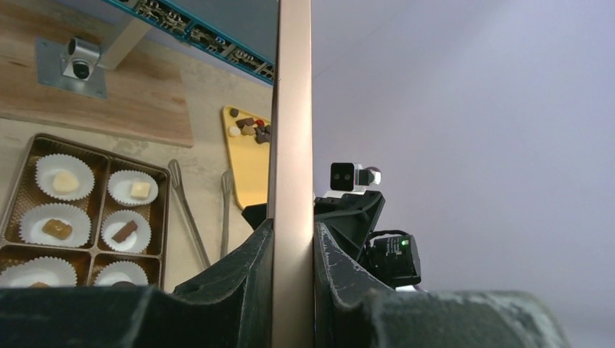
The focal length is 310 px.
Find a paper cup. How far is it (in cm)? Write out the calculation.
Location: (43, 170)
Opposite edges: (62, 199), (67, 155)
Apparent size = sqrt((67 - 62)^2 + (199 - 155)^2) = 44 px
Real size ≈ 6.8 cm
Distance from the camera = focal length * real size / apparent size = 310 * 6.8 / 44 = 47.9 cm
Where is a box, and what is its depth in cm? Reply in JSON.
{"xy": [94, 147], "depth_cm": 48.4}
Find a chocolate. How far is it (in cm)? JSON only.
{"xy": [56, 229], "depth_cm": 43.4}
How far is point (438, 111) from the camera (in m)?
0.830
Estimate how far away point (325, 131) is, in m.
1.045
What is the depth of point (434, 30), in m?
0.847
